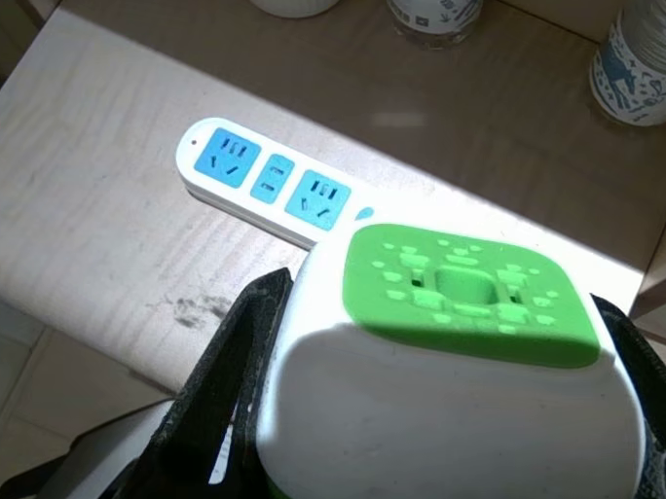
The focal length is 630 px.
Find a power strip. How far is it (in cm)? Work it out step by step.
Pixel: (246, 173)
Edges: (255, 223), (290, 148)
Size in pixels = sqrt((290 - 255)^2 + (223 - 148)^2) = 83 px
True size: about 5.6 cm
Depth = focal length * true size / size in pixels = 630 * 5.6 / 83 = 42.5 cm
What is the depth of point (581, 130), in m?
0.44
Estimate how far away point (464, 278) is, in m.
0.09
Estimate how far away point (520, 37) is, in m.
0.46
